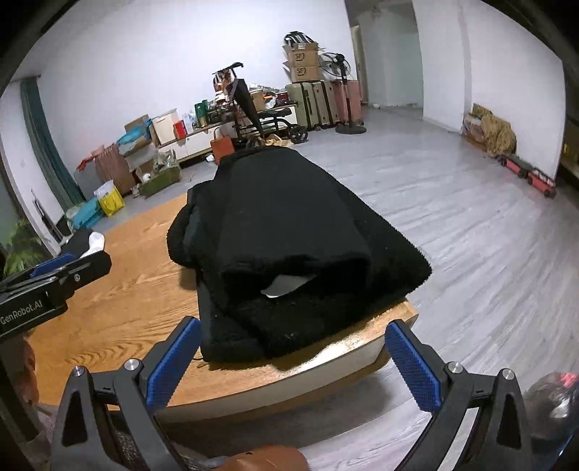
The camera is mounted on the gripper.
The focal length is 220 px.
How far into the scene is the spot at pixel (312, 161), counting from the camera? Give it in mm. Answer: It's 1789 millimetres away.
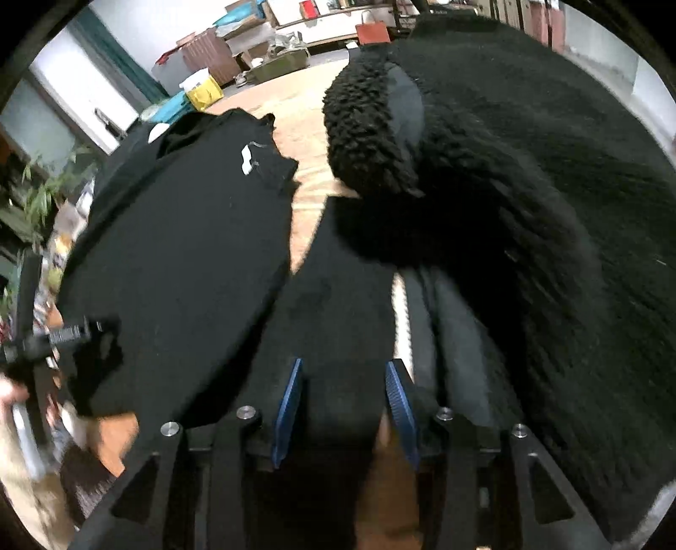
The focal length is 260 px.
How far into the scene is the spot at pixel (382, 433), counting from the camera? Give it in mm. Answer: It's 116 millimetres away.
